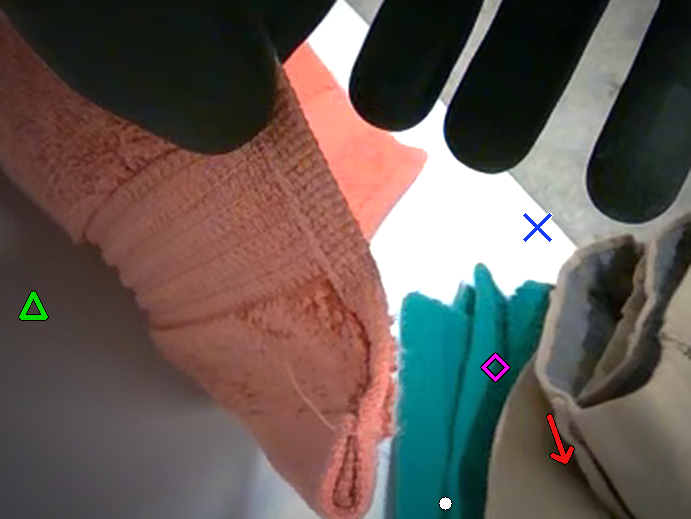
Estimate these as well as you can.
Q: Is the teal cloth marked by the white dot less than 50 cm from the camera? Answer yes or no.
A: Yes
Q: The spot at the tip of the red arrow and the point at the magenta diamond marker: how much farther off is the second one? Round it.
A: Roughly 9 cm
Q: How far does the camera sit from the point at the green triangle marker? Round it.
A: Roughly 20 cm
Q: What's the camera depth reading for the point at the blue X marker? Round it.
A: Roughly 58 cm
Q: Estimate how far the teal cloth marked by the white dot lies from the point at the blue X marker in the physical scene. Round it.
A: Roughly 36 cm
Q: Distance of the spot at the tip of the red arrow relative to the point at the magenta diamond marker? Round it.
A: Roughly 9 cm
